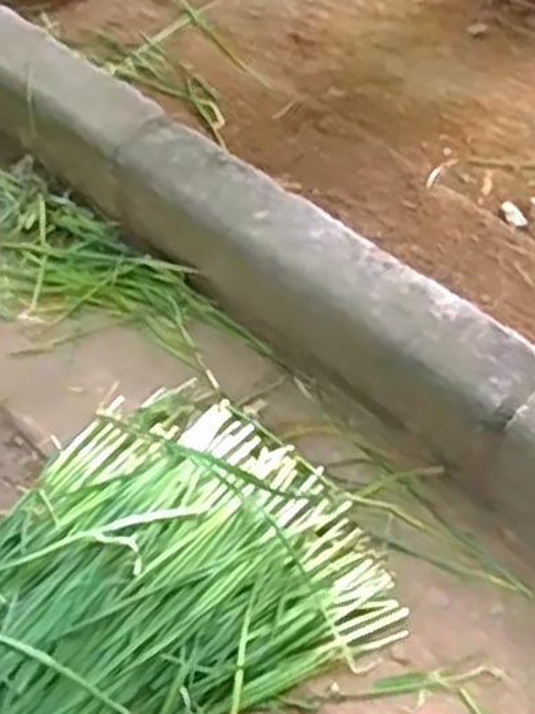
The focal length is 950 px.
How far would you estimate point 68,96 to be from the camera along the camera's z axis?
43.26 inches

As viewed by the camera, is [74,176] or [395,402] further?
[74,176]

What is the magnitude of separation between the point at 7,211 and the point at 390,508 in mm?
594

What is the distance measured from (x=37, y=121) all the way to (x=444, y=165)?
48.2cm

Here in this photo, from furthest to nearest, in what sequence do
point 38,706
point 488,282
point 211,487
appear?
point 488,282
point 211,487
point 38,706

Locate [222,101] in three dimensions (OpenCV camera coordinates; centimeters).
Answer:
(-5.8, -32.8, 120.5)

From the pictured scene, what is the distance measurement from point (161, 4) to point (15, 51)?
0.270 metres

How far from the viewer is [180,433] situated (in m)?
0.861

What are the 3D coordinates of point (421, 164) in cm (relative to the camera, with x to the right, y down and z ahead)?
(18.0, -22.6, 111.1)

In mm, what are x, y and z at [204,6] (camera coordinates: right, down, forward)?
(-89, -499, 1334)

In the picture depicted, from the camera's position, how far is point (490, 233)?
1.045m

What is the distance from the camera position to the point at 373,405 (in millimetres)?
938

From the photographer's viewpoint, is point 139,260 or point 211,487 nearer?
point 211,487

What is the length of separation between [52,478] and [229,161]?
38.3cm

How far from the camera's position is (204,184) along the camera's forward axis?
963 millimetres

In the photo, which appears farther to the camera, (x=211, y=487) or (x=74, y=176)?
(x=74, y=176)

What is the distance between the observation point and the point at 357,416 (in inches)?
37.73

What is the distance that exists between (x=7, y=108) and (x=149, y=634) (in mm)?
722

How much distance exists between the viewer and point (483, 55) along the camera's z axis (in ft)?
4.001

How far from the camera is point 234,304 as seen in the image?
102.0 cm

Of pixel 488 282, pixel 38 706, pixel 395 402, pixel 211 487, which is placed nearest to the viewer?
pixel 38 706

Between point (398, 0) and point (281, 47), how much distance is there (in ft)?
0.577

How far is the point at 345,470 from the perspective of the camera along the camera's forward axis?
91.9 centimetres
